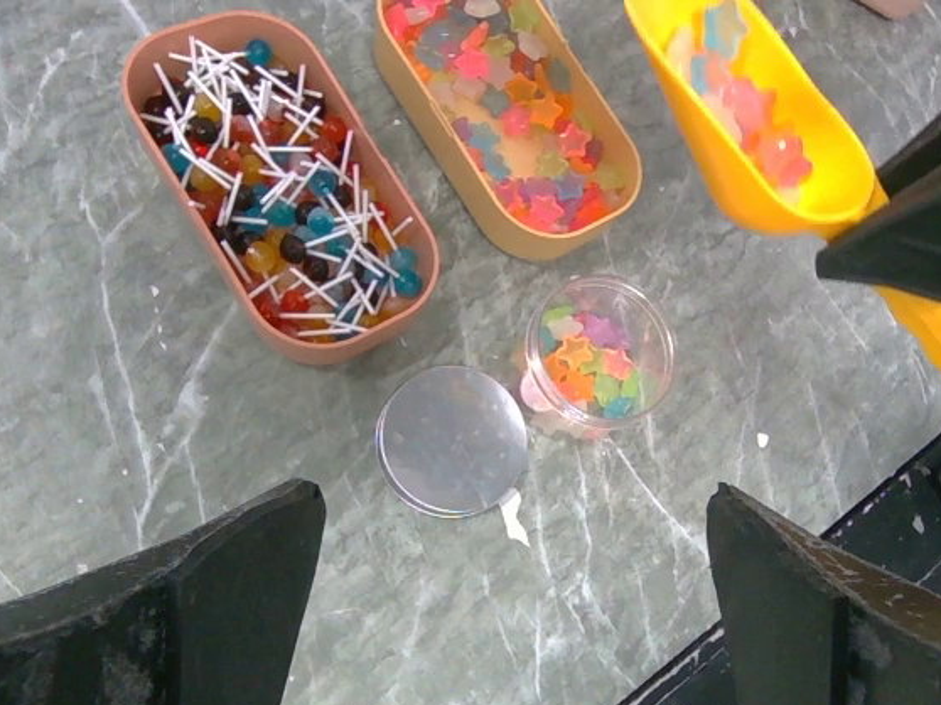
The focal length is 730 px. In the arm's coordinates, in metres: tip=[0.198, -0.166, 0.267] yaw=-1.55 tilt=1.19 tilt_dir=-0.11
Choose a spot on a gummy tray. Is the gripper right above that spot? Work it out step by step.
Gummy tray: pixel (520, 240)
Where the gripper would land: (374, 570)
Gap right in the picture ≈ 0.065 m
Gap up in the picture ≈ 0.186 m
Picture right, in the arm's axes = (cos(yaw), sin(yaw)) = (cos(-1.55), sin(-1.55)) = (0.021, -1.000)
Picture up, in the arm's axes = (-sin(yaw), cos(yaw)) = (1.000, 0.021)
Move = gap right × picture right + gap up × picture up = 0.065 × (0.021, -1.000) + 0.186 × (1.000, 0.021) = (0.187, -0.061) m
Goal = tip + move = (0.198, -0.166) + (0.187, -0.061) = (0.385, -0.227) m
Length of the move = √(0.187² + (-0.061)²) = 0.197 m
Lined up (within 0.02 m)? 0.197 ≥ 0.02, so no
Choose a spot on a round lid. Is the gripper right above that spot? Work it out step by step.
Round lid: pixel (451, 434)
Where the gripper would land: (374, 570)
Gap right in the picture ≈ 0.036 m
Gap up in the picture ≈ 0.074 m
Picture right, in the arm's axes = (cos(yaw), sin(yaw)) = (cos(-1.55), sin(-1.55)) = (0.021, -1.000)
Picture up, in the arm's axes = (-sin(yaw), cos(yaw)) = (1.000, 0.021)
Move = gap right × picture right + gap up × picture up = 0.036 × (0.021, -1.000) + 0.074 × (1.000, 0.021) = (0.075, -0.034) m
Goal = tip + move = (0.198, -0.166) + (0.075, -0.034) = (0.273, -0.200) m
Length of the move = √(0.075² + (-0.034)²) = 0.082 m
Lined up (within 0.02 m)? 0.082 ≥ 0.02, so no
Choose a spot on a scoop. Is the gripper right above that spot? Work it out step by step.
Scoop: pixel (844, 194)
Where the gripper would land: (374, 570)
Gap right in the picture ≈ 0.146 m
Gap up in the picture ≈ 0.135 m
Picture right, in the arm's axes = (cos(yaw), sin(yaw)) = (cos(-1.55), sin(-1.55)) = (0.021, -1.000)
Picture up, in the arm's axes = (-sin(yaw), cos(yaw)) = (1.000, 0.021)
Move = gap right × picture right + gap up × picture up = 0.146 × (0.021, -1.000) + 0.135 × (1.000, 0.021) = (0.138, -0.143) m
Goal = tip + move = (0.198, -0.166) + (0.138, -0.143) = (0.336, -0.309) m
Length of the move = √(0.138² + (-0.143)²) = 0.199 m
Lined up (within 0.02 m)? 0.199 ≥ 0.02, so no
